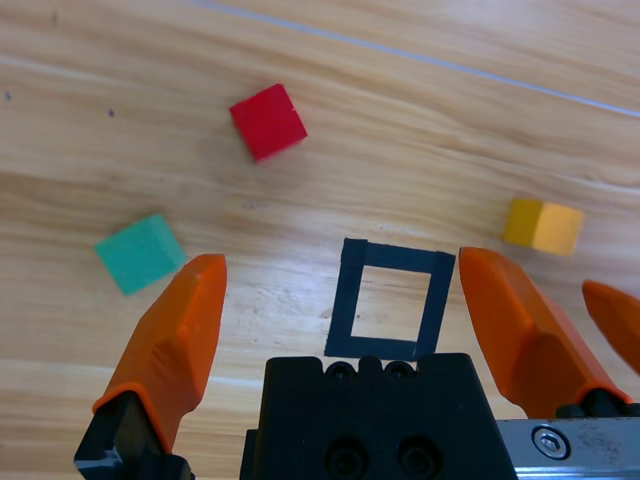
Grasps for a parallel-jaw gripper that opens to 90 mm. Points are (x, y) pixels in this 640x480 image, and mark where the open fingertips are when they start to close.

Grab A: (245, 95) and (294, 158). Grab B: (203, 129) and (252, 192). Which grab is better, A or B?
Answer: A

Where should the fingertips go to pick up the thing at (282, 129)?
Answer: [[230, 148], [303, 110]]

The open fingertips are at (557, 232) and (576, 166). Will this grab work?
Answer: No

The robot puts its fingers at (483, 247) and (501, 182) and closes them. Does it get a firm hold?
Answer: No

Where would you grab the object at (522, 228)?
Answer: [[507, 264], [555, 188]]

